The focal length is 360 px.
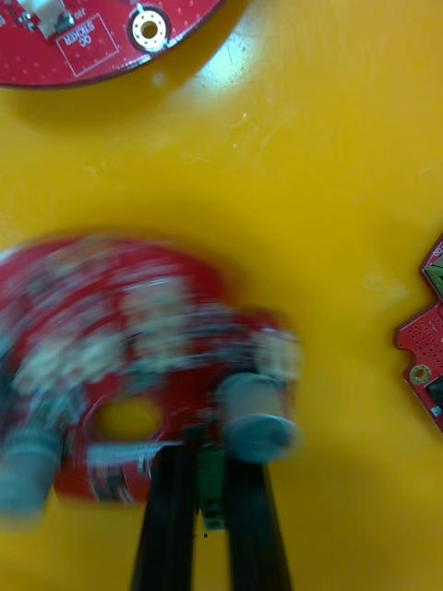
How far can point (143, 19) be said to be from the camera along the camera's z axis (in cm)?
6.5

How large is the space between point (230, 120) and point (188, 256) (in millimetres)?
34

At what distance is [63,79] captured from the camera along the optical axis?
66 millimetres

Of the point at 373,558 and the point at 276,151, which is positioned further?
the point at 373,558

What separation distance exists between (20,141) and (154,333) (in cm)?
5.5

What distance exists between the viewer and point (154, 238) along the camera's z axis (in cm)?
9.2

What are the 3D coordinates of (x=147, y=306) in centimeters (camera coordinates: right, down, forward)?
(-1.6, 0.5, 8.9)

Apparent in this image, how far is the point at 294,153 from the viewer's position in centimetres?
8.8

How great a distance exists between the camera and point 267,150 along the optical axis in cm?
8.7

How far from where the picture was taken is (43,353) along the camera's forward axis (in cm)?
9.0

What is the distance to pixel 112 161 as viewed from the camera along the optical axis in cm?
8.6

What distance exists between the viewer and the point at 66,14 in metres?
0.063

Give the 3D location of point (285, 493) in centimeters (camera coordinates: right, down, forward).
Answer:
(2.4, 6.8, 11.9)

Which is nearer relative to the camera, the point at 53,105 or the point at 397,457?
the point at 53,105

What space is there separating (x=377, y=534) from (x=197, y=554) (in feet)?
0.212

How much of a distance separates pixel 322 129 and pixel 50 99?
63mm

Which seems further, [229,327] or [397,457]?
[397,457]

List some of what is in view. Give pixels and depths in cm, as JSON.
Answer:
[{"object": "round red circuit board", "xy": [138, 369], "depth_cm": 9.3}]
